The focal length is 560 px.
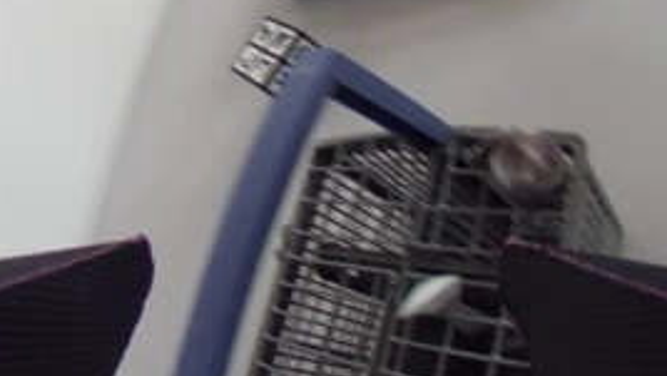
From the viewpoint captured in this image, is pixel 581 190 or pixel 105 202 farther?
pixel 105 202

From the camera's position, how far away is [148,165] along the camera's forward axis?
2.115ft

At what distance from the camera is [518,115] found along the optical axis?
1.214 ft

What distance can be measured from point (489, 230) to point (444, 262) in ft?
0.08

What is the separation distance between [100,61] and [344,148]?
0.54 m

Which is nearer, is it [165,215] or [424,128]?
[424,128]

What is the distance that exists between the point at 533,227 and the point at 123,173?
580 millimetres

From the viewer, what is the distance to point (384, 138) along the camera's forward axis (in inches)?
10.68

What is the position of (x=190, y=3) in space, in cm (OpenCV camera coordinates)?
(-20.1, -25.4, 74.0)

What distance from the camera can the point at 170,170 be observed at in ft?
2.00

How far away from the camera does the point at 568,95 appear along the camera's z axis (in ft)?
1.15

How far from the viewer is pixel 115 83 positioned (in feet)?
2.36

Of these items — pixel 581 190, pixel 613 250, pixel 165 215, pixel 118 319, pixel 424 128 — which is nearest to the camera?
pixel 118 319

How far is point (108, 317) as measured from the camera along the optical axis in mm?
88

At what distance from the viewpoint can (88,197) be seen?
0.68m

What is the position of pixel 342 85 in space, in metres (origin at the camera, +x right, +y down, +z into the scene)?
(0.003, -0.036, 0.199)

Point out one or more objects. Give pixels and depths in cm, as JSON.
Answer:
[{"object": "spoon bowl", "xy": [523, 160], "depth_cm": 20.7}]

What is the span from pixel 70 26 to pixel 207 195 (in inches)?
12.99
